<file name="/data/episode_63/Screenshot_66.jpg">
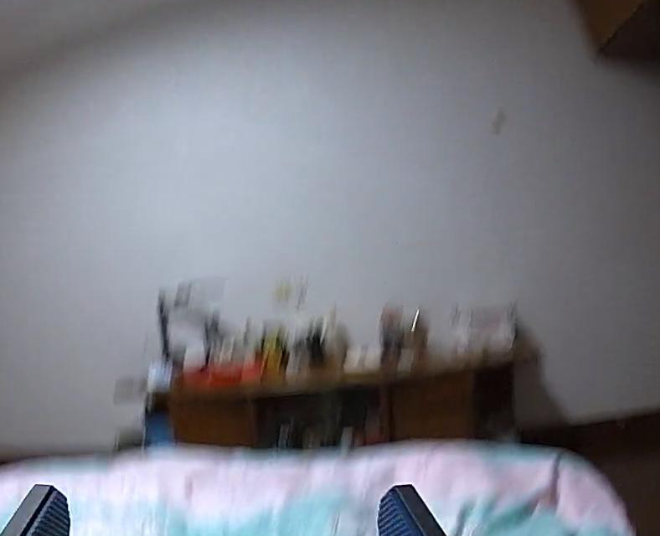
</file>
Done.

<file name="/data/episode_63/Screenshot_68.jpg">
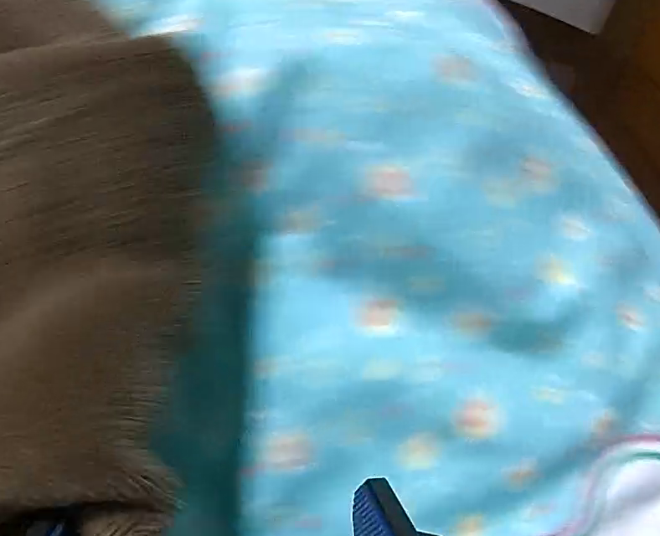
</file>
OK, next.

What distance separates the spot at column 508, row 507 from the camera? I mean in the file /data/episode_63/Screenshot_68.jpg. around 0.14m
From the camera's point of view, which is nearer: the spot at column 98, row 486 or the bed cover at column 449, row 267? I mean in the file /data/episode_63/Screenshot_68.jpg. the spot at column 98, row 486
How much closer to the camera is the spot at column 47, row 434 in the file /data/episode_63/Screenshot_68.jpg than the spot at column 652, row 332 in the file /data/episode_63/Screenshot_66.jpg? 2.46m
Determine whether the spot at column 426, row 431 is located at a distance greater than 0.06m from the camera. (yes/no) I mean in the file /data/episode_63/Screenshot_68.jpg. yes
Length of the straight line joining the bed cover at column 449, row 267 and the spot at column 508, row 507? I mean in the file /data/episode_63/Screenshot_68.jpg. around 0.08m
